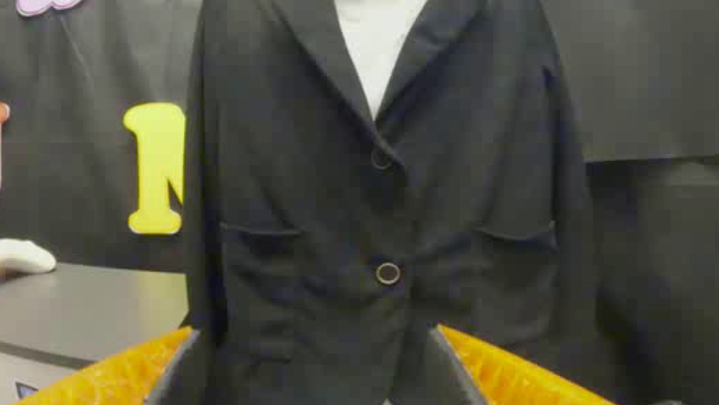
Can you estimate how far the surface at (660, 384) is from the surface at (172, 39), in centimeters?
About 124 centimeters, straight-line.

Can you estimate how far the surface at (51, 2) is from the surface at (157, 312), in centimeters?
About 82 centimeters, straight-line.

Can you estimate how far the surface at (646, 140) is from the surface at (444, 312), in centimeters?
About 55 centimeters, straight-line.

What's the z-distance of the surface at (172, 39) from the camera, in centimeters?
Looks like 78 centimeters.

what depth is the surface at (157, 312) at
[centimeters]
42 centimeters.

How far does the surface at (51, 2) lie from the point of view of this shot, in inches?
I'd say 27 inches.

